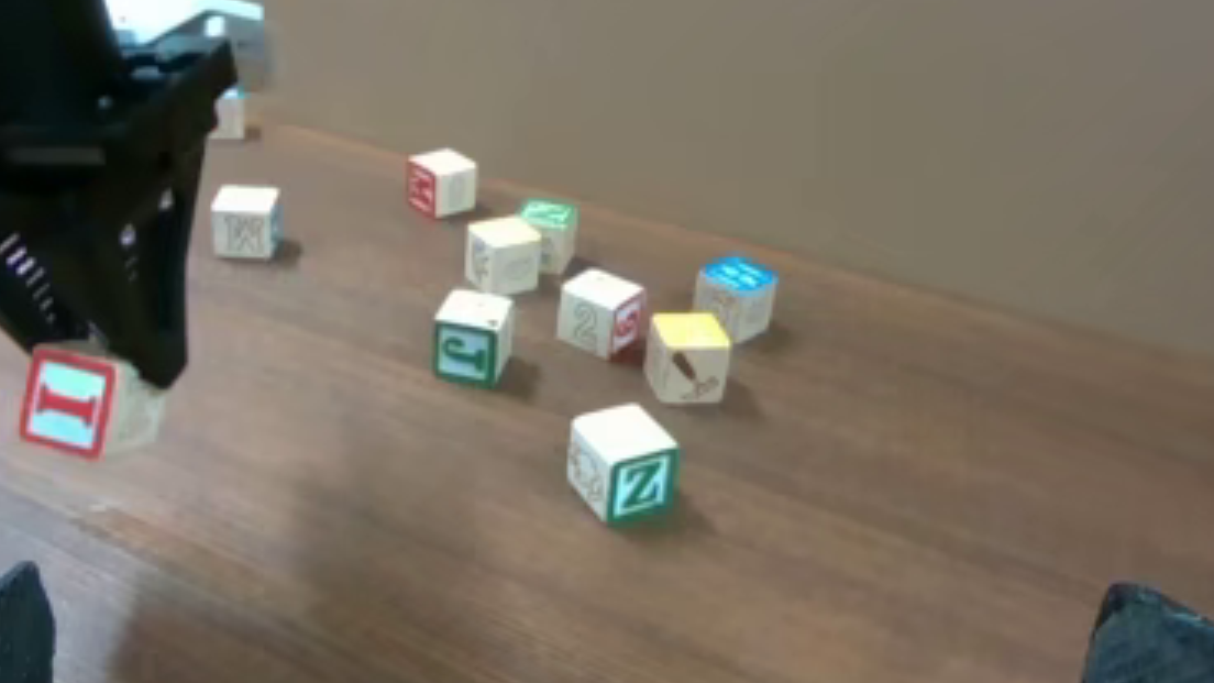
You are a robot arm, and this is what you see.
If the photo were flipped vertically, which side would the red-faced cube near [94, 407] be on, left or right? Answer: left
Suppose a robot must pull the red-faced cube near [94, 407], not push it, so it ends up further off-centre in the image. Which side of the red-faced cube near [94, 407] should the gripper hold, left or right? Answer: left
